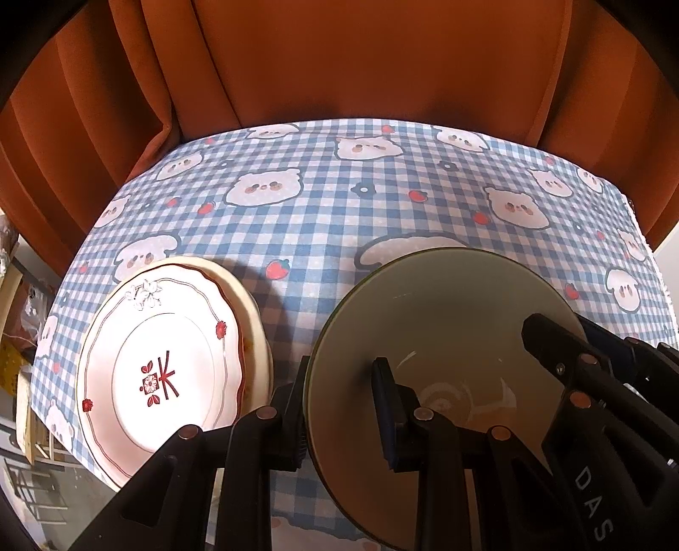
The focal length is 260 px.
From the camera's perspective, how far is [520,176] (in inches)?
12.61

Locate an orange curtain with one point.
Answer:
(339, 63)

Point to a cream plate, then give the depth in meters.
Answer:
(256, 321), 0.162 meters

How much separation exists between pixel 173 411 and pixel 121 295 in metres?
0.11

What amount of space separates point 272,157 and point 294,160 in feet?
0.13

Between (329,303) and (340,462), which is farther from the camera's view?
(329,303)

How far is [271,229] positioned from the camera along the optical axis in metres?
0.26

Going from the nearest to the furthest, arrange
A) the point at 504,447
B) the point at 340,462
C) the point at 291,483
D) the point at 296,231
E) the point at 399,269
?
the point at 504,447 → the point at 340,462 → the point at 399,269 → the point at 291,483 → the point at 296,231

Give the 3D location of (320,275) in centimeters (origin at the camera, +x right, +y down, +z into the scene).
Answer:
(-2.0, -1.9, 23.1)

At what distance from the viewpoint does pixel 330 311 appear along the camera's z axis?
0.21 meters

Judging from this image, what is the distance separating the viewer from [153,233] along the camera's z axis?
27.7cm

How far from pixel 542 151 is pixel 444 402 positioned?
1.783 ft

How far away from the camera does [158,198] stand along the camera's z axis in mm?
319

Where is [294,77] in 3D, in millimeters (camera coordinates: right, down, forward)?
(-81, -371, 322)

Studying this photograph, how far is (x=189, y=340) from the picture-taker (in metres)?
0.17

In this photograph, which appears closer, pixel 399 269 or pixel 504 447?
pixel 504 447

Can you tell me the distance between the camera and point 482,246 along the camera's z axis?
24.5 centimetres

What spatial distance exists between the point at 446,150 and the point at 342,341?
1.274ft

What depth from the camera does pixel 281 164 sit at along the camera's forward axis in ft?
1.08
